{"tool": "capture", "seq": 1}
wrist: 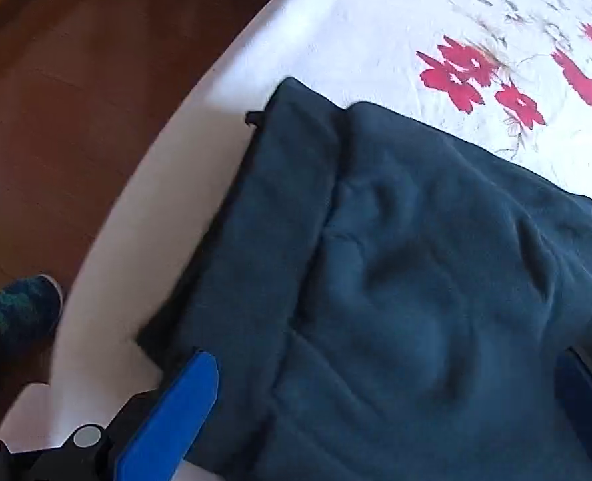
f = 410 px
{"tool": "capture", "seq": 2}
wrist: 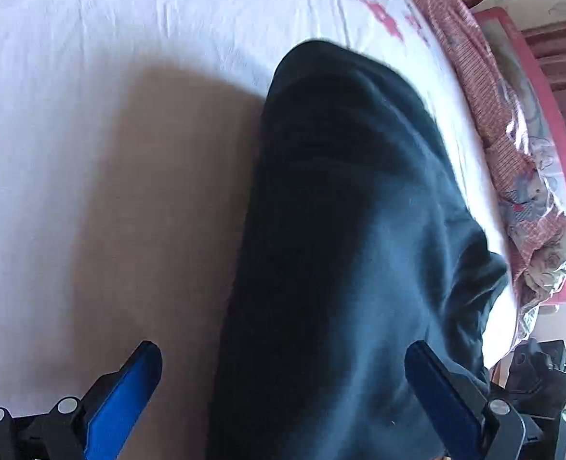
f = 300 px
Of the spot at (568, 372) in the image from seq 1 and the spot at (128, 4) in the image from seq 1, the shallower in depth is the spot at (568, 372) in the image from seq 1.
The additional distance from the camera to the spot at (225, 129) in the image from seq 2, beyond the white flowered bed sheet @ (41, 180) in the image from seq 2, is 6.2 centimetres.
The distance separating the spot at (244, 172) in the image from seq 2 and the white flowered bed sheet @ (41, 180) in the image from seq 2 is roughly 10.1 centimetres.
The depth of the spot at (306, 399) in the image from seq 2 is 9.0 centimetres.
